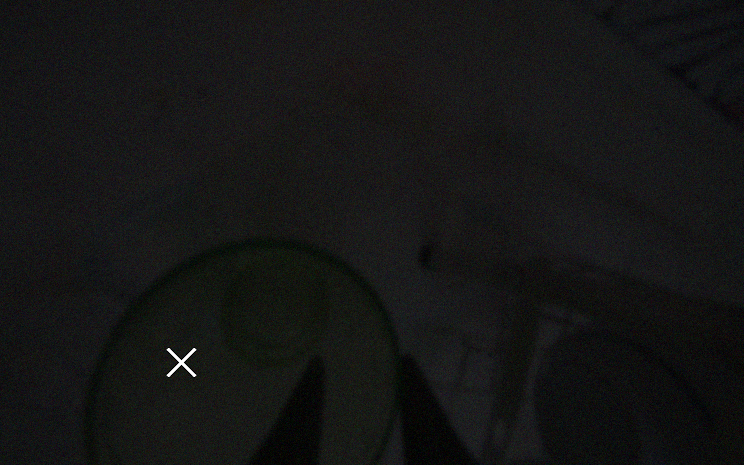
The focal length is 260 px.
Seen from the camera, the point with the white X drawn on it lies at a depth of 15 cm.
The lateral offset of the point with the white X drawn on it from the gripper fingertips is 10 cm to the left.
